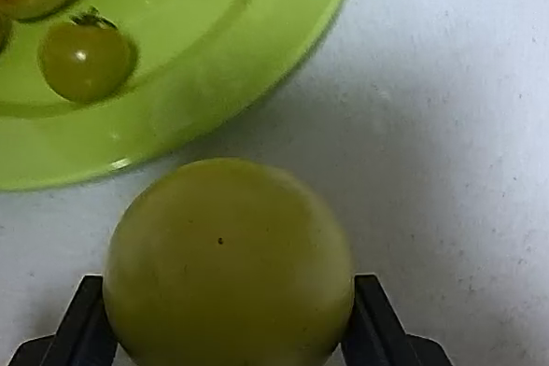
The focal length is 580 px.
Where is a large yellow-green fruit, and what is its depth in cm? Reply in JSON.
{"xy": [228, 289], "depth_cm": 9.2}
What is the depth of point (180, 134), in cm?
16.6
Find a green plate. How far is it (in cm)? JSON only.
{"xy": [218, 45], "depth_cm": 19.2}
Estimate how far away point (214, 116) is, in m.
0.167
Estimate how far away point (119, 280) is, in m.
0.101
